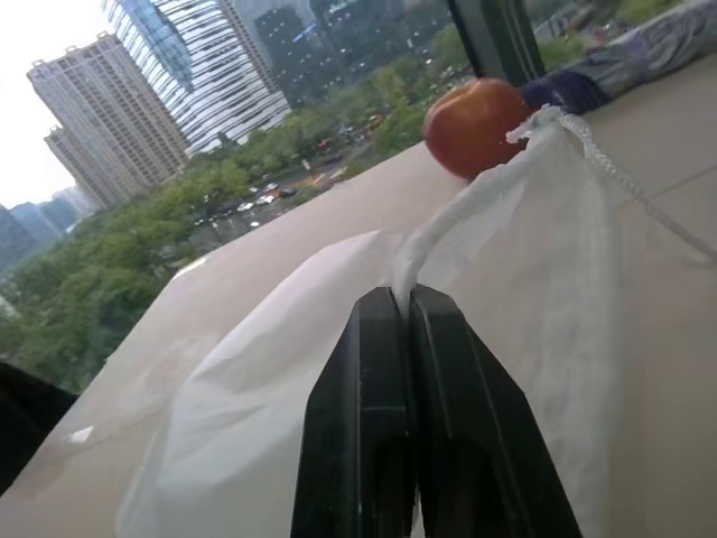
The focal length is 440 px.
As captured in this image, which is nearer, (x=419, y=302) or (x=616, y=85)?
(x=419, y=302)

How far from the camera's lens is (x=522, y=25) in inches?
25.50

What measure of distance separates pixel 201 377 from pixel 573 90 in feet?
1.230

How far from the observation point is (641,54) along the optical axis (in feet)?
1.205

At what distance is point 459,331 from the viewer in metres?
0.074

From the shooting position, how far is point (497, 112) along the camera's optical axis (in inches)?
13.69

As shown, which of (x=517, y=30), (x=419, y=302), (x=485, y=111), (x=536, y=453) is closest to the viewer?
(x=536, y=453)

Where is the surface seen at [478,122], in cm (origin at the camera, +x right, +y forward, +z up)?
(9.5, 34.7, 11.6)

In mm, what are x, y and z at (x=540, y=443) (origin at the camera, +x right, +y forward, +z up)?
(25, 60, -24)

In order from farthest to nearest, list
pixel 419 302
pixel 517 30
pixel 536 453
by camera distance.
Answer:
pixel 517 30 → pixel 419 302 → pixel 536 453

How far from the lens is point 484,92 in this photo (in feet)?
1.156

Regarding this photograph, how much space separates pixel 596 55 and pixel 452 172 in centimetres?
16.4

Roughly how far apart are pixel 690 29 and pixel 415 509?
45.6 cm

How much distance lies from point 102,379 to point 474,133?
1.669ft

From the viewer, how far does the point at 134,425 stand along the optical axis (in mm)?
381

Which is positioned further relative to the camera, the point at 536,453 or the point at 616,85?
the point at 616,85

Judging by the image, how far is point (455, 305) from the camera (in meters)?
0.081

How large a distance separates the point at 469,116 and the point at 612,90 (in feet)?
0.461

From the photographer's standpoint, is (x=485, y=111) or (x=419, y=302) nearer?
(x=419, y=302)

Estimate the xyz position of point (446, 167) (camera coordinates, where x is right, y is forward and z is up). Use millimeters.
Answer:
(74, 371, 86)

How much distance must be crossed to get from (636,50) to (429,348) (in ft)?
1.383

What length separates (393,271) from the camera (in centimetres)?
10.0

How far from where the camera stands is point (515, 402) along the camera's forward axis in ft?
0.212
